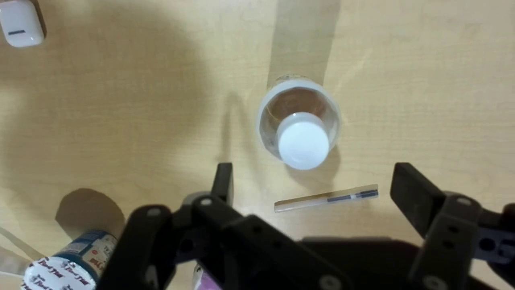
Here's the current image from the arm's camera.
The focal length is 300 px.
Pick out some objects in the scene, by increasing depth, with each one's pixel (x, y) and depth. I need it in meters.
- clear plastic bottle: [298, 122], 0.170 m
- white earbud case: [20, 23], 0.348 m
- clear pen: [371, 191], 0.397 m

